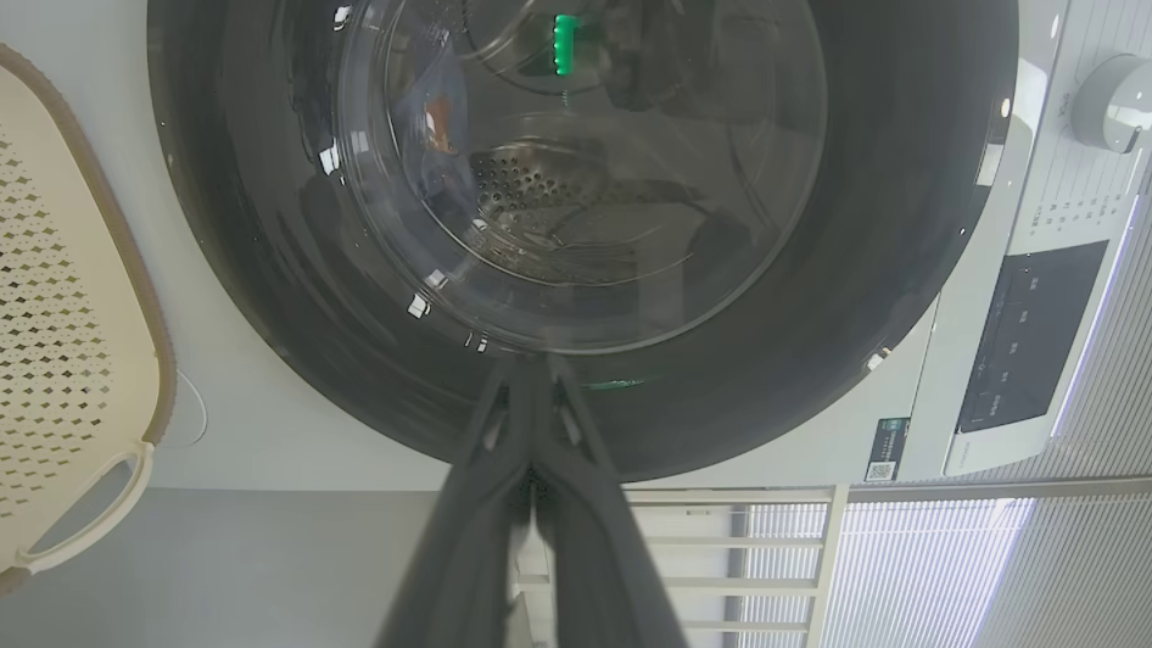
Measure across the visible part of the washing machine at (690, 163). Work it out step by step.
Actual size ≈ 61.6 cm
Edges: (163, 163), (1147, 163)
Apparent size = 1147 − 163 = 984 px
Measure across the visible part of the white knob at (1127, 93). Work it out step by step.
Actual size ≈ 5.5 cm
Edges: (1112, 151), (1137, 57)
Apparent size = √((1137 − 1112)² + (151 − 57)²) = 97 px
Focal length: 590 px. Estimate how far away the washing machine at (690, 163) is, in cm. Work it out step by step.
Distance from the camera = focal length × actual size ÷ apparent size = 590 × 61.6 ÷ 984 = 36.9 cm
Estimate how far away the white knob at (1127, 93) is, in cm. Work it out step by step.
Distance from the camera = focal length × actual size ÷ apparent size = 590 × 5.5 ÷ 97 = 33.5 cm
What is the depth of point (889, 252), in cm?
35.6
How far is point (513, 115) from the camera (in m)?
0.38
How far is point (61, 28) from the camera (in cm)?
35.5
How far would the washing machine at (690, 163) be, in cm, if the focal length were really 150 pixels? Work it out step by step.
Distance from the camera = focal length × actual size ÷ apparent size = 150 × 61.6 ÷ 984 = 9.4 cm
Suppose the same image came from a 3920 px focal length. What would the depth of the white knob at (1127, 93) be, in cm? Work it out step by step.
Distance from the camera = focal length × actual size ÷ apparent size = 3920 × 5.5 ÷ 97 = 222.3 cm
